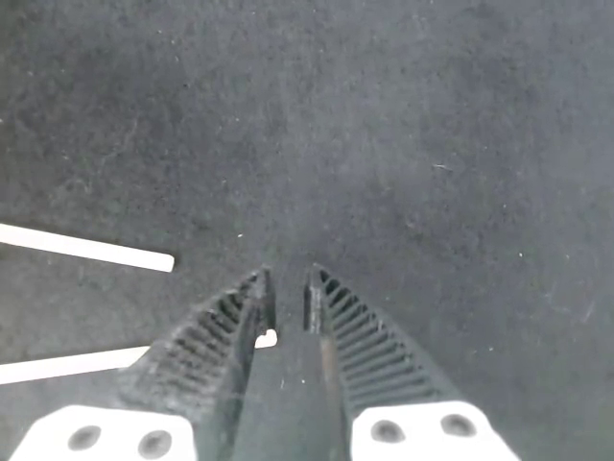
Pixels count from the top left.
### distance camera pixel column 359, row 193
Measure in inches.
6.8 inches.

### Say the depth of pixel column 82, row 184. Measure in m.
0.161 metres.

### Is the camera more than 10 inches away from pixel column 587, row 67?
No.

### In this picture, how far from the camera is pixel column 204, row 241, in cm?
16.6 centimetres.

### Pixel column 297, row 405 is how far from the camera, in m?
0.169 metres.

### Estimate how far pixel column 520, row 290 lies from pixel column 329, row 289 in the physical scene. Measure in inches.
4.2 inches.

